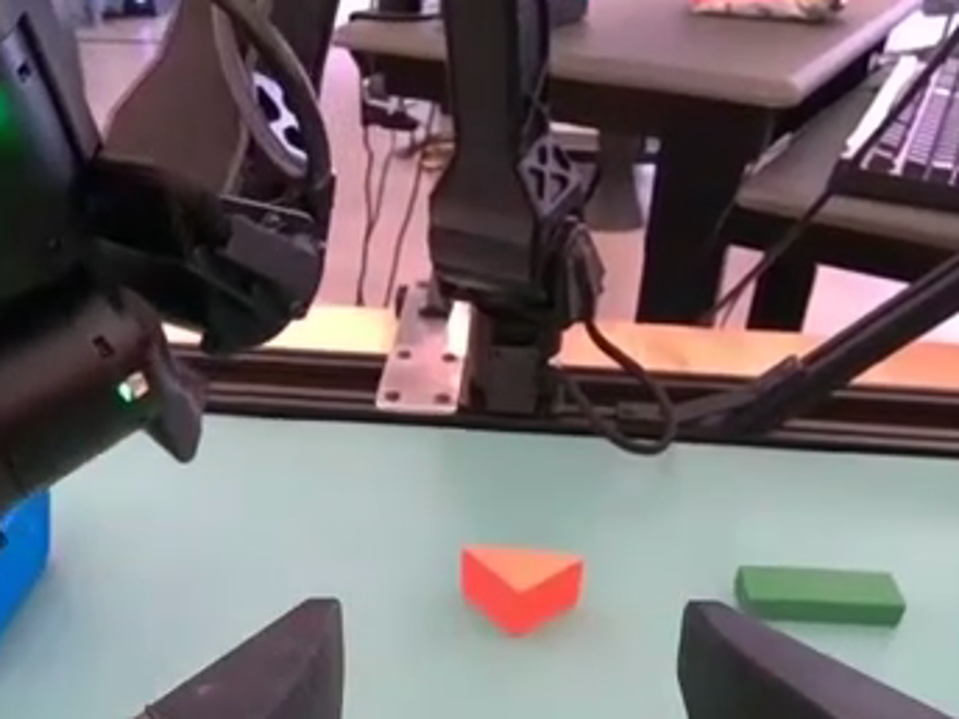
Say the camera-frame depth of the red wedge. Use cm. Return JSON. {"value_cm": 42.1}
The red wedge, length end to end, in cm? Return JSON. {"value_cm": 5.7}
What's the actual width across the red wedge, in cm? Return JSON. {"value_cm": 4.0}
